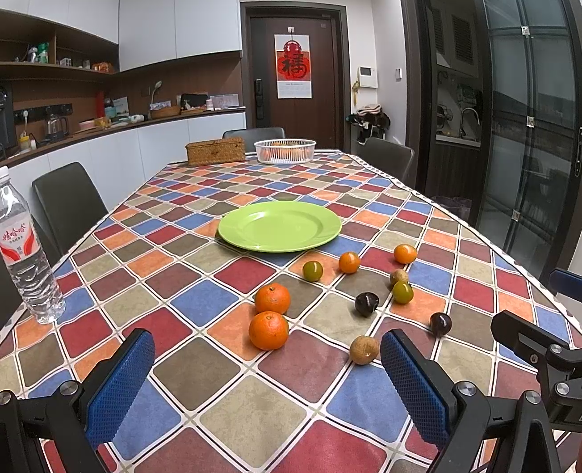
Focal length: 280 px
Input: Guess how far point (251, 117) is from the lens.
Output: 228 cm
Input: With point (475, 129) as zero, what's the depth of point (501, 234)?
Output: -124 cm
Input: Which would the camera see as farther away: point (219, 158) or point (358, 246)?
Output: point (219, 158)
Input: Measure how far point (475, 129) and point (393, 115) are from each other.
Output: 129 cm
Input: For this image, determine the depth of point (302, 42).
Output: 218 cm
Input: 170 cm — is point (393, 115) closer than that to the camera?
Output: nope
